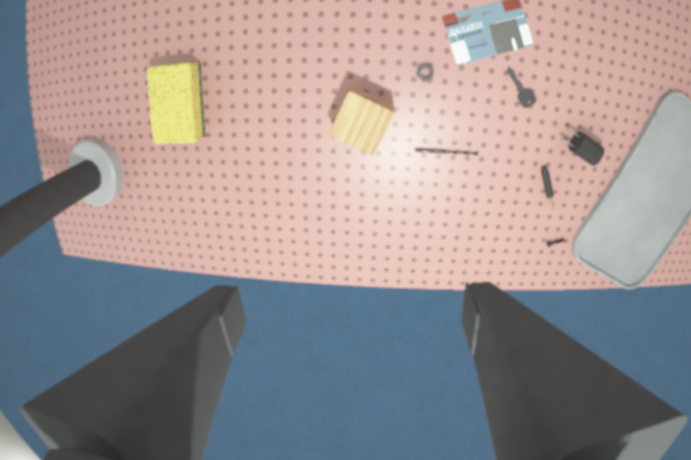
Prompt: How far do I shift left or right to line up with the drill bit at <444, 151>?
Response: Right: 8.0 centimeters

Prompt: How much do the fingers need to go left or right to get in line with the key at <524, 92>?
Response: Right: 16.3 centimeters

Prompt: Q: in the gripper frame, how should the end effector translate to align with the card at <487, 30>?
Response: Right: 12.1 centimeters, then up: 10.2 centimeters

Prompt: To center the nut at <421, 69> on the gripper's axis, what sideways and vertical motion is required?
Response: Right: 5.2 centimeters, then up: 5.8 centimeters

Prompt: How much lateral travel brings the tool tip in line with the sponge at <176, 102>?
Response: Left: 20.3 centimeters

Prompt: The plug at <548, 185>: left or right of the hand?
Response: Right

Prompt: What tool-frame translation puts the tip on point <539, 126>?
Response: Right: 18.6 centimeters, then up: 0.4 centimeters, then forward: 30.8 centimeters

